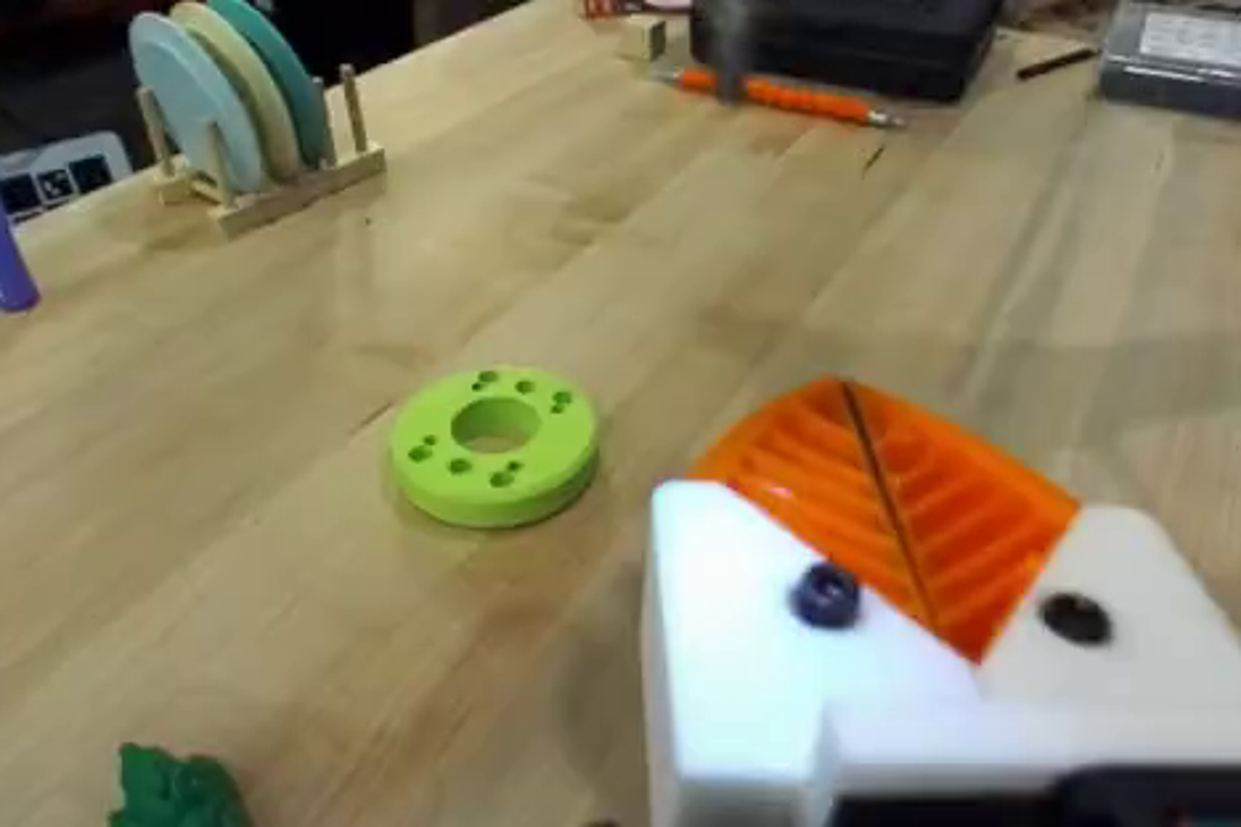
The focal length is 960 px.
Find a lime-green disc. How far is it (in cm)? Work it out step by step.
Position in the image: (494, 433)
Edge pixels: (391, 446), (595, 446)
Span in pixels = 595 - 391 = 204 px
Actual span ≈ 8.6 cm
Depth = focal length · actual span / span in pixels = 960 · 8.6 / 204 = 40.5 cm
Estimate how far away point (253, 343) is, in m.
0.499
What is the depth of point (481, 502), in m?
0.382
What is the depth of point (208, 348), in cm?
49.5
